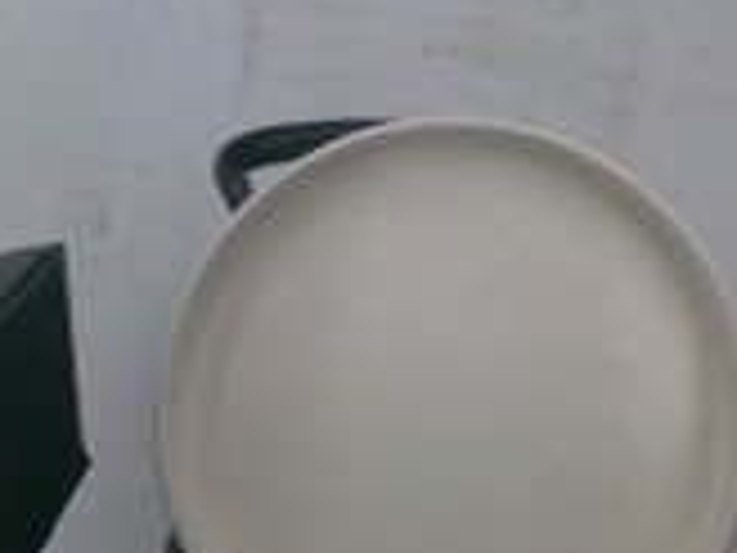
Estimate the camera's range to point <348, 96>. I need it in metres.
0.300 metres
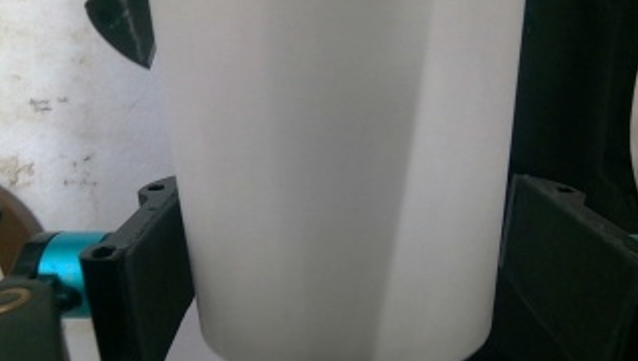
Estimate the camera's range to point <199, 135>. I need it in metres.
0.069 metres
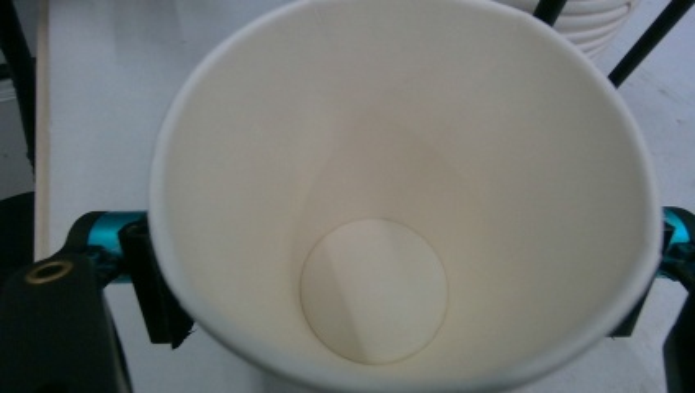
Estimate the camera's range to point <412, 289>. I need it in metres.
0.111 metres
